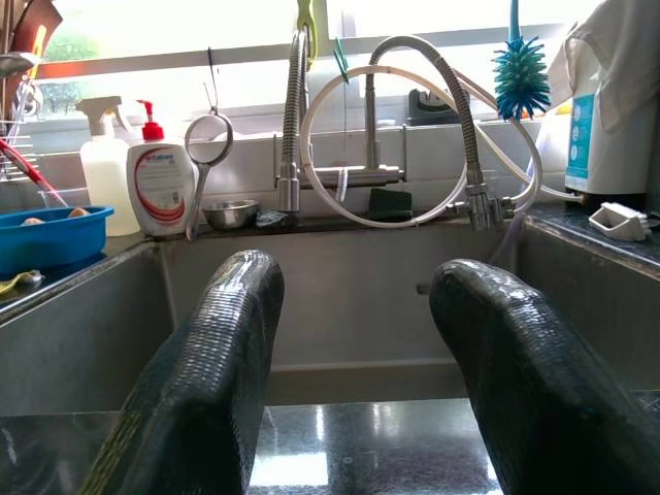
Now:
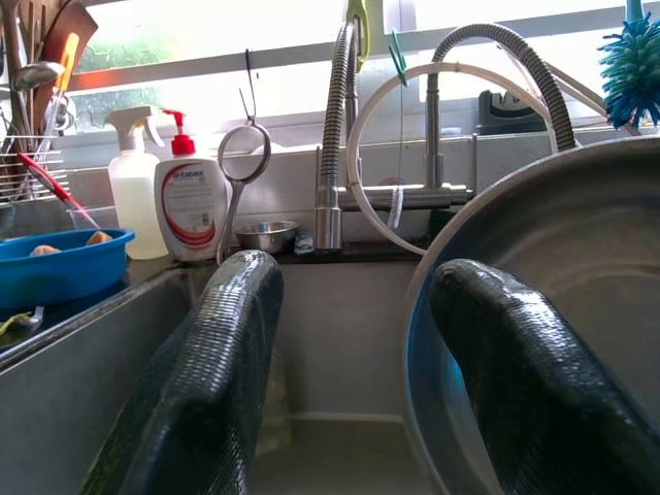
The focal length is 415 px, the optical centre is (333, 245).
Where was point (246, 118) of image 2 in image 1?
[210, 108]
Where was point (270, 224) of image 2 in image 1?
[233, 202]
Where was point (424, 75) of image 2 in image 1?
[363, 75]
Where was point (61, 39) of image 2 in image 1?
[30, 31]
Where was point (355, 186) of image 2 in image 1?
[307, 167]
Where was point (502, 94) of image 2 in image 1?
[427, 92]
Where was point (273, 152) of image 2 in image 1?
[235, 138]
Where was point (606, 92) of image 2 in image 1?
[496, 93]
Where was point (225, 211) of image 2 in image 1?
[193, 191]
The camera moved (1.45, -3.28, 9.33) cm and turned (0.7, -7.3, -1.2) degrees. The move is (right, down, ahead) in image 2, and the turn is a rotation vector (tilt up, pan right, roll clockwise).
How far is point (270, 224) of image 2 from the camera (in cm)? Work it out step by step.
Same point in image 1: (233, 202)
Lens distortion: small
Without the rotation = (233, 202) rotated by (-0.7, 7.3, 1.2) degrees = (288, 207)
Parallax in x = 288 − 270 = 18 px
Pixels from centre = 288 − 333 = -45 px
Depth = (focal length × move right − pixels from centre × move ahead) / parallax = (415 × 1.45 − (-45) × 9.33) / 18 = (601.75 − (-419.85)) / 18 = 1021.6 / 18 = 56.8 cm
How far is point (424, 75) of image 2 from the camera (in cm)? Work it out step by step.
Same point in image 1: (363, 75)
Lens distortion: small
Without the rotation = (363, 75) rotated by (-0.7, 7.3, 1.2) degrees = (420, 79)
Parallax in x = 420 − 424 = -4 px, too small to triangulate
Depth by eye ≈ 47.0 cm
